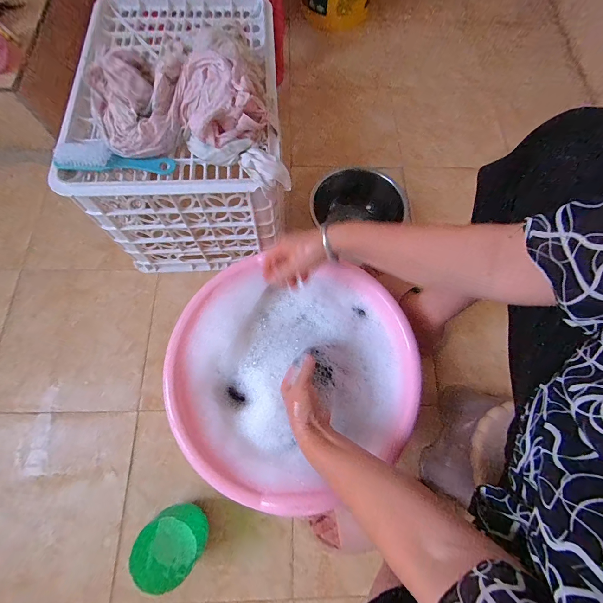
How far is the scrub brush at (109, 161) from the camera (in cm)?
42.1
